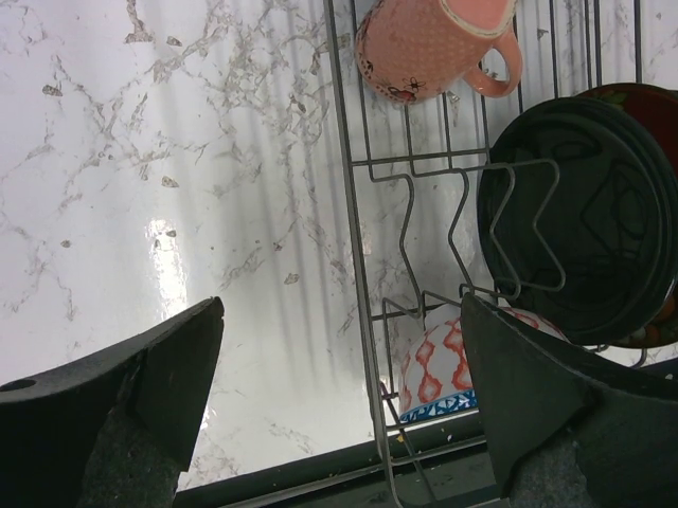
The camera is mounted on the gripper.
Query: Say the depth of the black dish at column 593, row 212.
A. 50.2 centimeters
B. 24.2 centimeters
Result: B.
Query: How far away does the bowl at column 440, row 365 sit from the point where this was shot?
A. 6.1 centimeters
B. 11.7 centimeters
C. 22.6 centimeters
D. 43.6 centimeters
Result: C.
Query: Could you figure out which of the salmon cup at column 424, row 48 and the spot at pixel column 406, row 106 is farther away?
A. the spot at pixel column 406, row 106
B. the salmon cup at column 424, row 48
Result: A.
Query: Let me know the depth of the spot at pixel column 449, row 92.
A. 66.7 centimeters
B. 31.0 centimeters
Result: B.
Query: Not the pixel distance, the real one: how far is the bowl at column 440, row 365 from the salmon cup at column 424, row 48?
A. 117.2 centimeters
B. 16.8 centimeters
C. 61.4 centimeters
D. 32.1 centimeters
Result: B.
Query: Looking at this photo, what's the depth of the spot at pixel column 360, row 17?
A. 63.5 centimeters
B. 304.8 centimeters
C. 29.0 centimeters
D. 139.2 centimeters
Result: C.
